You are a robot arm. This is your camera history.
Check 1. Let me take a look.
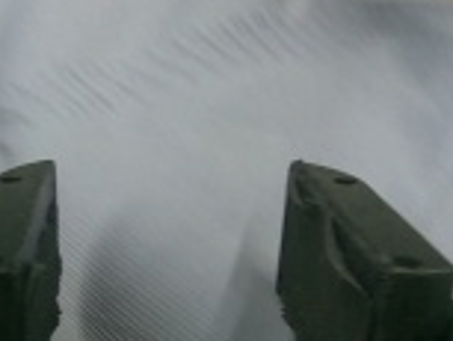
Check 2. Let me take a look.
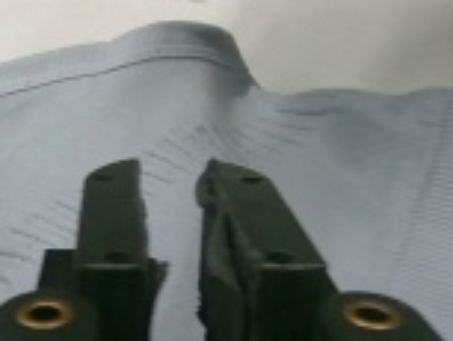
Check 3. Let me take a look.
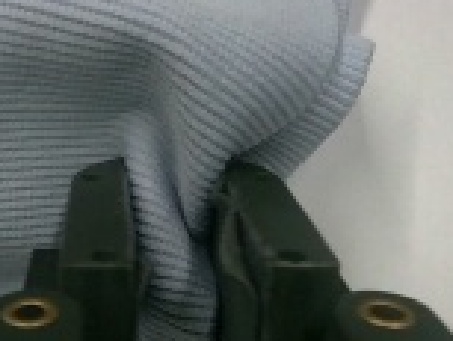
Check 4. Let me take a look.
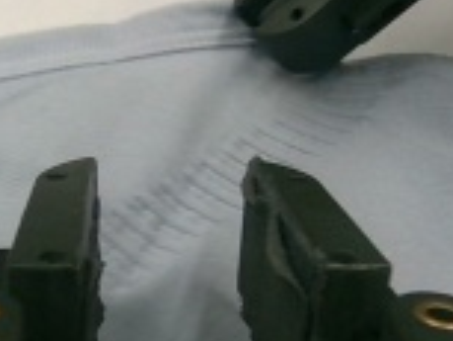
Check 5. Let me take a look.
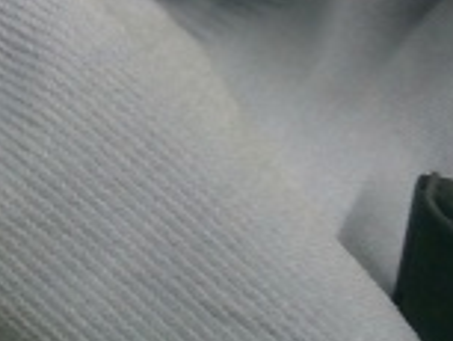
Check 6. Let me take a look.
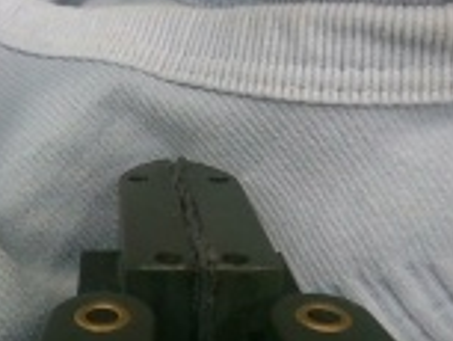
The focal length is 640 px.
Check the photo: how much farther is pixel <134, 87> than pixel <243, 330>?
3.6 centimeters

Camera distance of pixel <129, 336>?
7.0 centimeters

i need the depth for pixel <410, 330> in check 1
7.8 centimeters

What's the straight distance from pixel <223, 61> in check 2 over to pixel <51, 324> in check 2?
15.4 centimeters

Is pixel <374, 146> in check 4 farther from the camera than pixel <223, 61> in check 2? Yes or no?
No

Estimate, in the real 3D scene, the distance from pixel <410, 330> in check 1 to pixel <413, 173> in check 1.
8.9 centimeters

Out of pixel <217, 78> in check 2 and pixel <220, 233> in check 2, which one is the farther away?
Pixel <217, 78> in check 2

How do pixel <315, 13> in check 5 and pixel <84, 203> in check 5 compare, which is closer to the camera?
Pixel <84, 203> in check 5

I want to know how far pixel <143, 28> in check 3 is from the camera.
8.7 centimeters

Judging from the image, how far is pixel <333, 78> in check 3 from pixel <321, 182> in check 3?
3.1 centimeters

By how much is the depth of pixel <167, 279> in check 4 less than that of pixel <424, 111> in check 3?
2.4 centimeters

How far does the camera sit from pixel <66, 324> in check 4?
7.2 centimeters

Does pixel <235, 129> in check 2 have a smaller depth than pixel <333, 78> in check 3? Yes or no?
No

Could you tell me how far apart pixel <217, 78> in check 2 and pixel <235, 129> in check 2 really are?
1.8 centimeters

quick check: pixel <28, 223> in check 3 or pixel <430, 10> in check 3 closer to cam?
Pixel <28, 223> in check 3

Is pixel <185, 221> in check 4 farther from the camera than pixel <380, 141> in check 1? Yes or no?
No

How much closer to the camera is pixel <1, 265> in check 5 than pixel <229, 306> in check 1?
5.0 centimeters

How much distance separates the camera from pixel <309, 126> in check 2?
20.0 centimeters

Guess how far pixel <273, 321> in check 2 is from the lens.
7.9 centimeters

